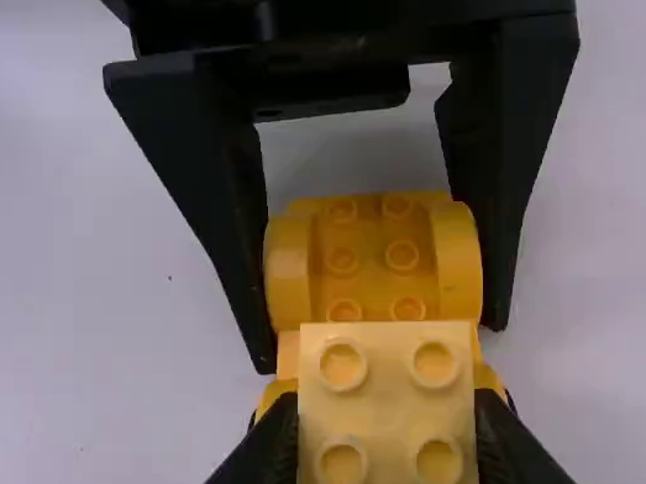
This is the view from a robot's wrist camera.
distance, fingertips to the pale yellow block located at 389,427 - 0.010 metres
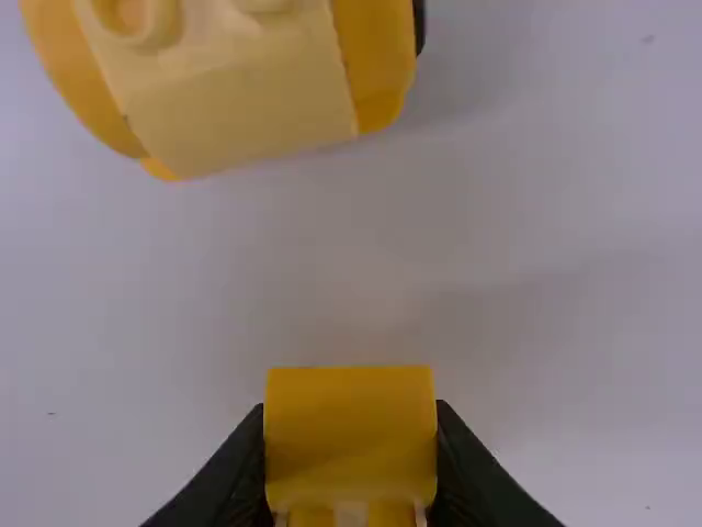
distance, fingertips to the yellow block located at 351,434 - 0.016 metres
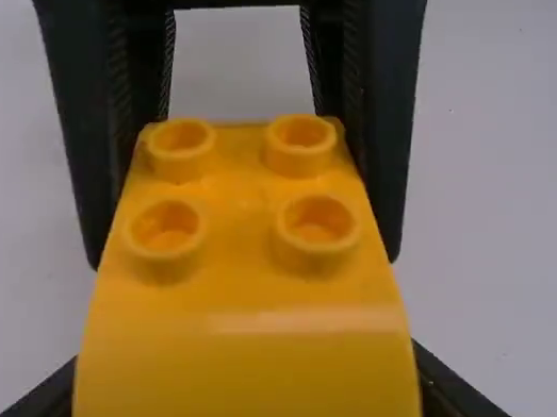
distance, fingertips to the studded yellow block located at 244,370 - 0.052 metres
